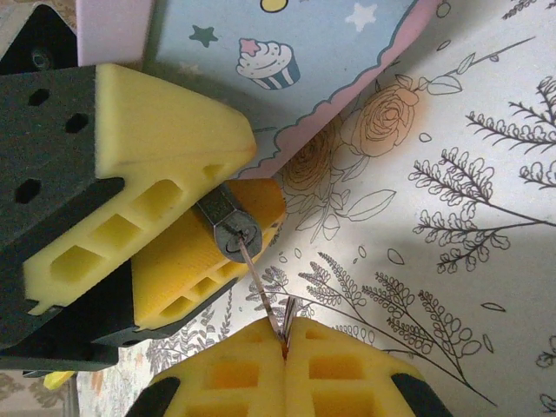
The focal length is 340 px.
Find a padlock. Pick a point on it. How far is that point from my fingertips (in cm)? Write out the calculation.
Where the fingertips would meet: at (284, 337), depth ≈ 9.3 cm
Padlock: at (228, 228), depth ≈ 9.2 cm
Ahead = object depth - fingertip depth = 9.2 - 9.3 = -0.1 cm
Right of the fingertips ≈ -1.5 cm
Down from the fingertips ≈ -3.0 cm
Total distance = √(ahead² + right² + down²) = √((-0.1)² + (-1.5)² + (-3.0)²) = 3.4 cm
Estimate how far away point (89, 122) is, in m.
0.07
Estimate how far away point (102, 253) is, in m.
0.08
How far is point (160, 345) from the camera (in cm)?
24.9
